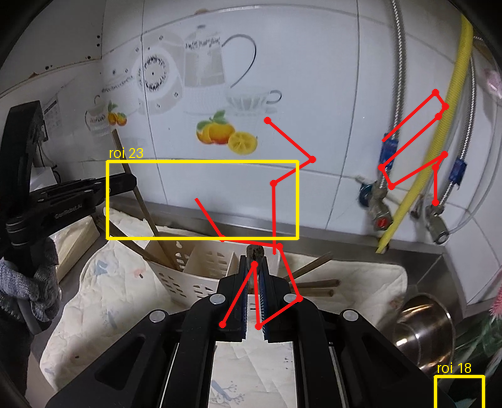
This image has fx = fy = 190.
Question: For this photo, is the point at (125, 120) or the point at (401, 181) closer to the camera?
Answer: The point at (401, 181), by the look of it.

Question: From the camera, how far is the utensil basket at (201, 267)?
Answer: Depth: 30.8 centimeters.

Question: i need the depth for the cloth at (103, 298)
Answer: That's 31.1 centimeters.

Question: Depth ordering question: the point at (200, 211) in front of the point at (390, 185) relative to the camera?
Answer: No

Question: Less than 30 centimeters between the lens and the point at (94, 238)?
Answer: No

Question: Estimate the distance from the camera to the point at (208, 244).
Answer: Looks like 28.7 centimeters.

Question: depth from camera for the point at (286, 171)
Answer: 28.9 centimeters or so.

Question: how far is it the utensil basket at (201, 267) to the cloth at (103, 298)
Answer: roughly 26.9 centimeters

